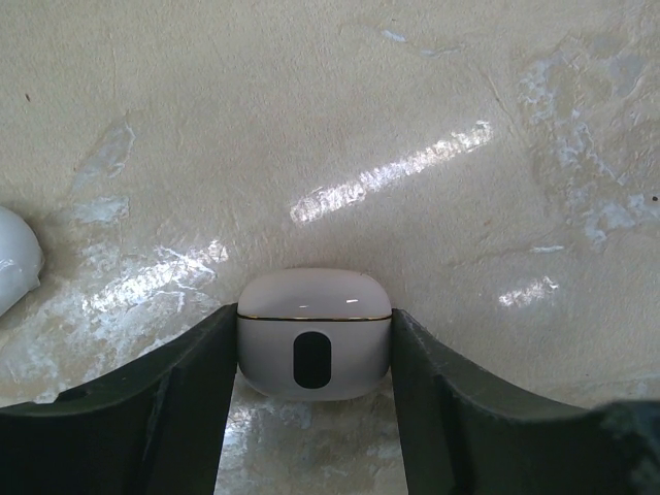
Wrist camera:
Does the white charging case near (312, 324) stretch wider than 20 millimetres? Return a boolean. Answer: true
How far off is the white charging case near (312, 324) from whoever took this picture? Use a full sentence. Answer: The depth of the white charging case near (312, 324) is 128 millimetres.
